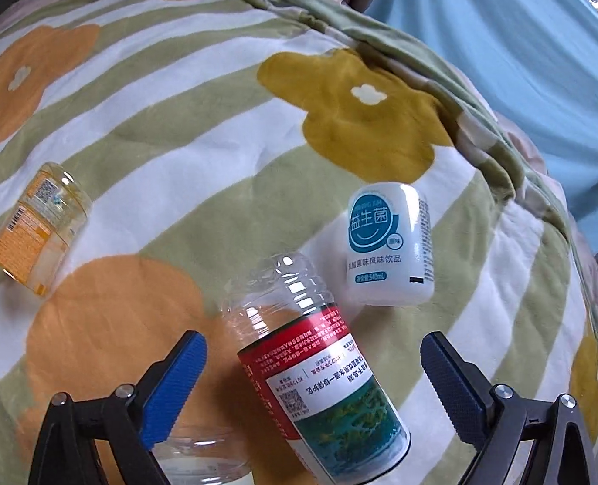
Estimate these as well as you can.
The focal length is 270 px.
range to the surface at (333, 326)	12.6 cm
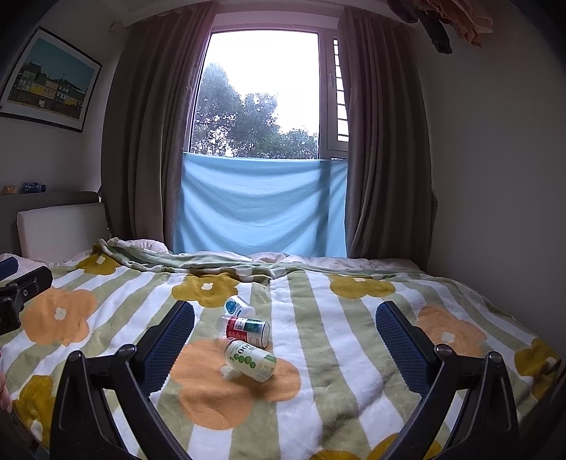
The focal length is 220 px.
range to the surface at (280, 104)	123.8 cm
